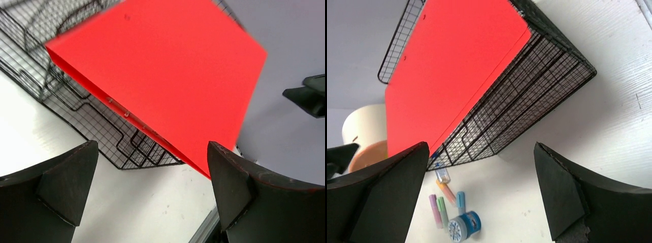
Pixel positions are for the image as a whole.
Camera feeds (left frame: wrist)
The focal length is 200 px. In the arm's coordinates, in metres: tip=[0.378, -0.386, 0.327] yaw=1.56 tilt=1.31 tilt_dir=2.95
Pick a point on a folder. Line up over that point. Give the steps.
Folder: at (162, 76)
Spot straight below the gripper: (72, 178)
Offset right in the picture ≈ 0.045 m
Offset up in the picture ≈ 0.107 m
Picture right, in the arm's axes = (cos(yaw), sin(yaw)) = (cos(1.56), sin(1.56)) = (0.011, 1.000)
Picture up, in the arm's axes = (-sin(yaw), cos(yaw)) = (-1.000, 0.011)
Move = offset right * picture right + offset up * picture up = 0.045 * (0.011, 1.000) + 0.107 * (-1.000, 0.011) = (-0.107, 0.046) m
Target = tip + move = (0.378, -0.386) + (-0.107, 0.046) = (0.271, -0.340) m
Distance to move = sqrt((-0.107)^2 + 0.046^2) = 0.116 m
Lined up already (within 0.02 m)? 0.116 >= 0.02, so no
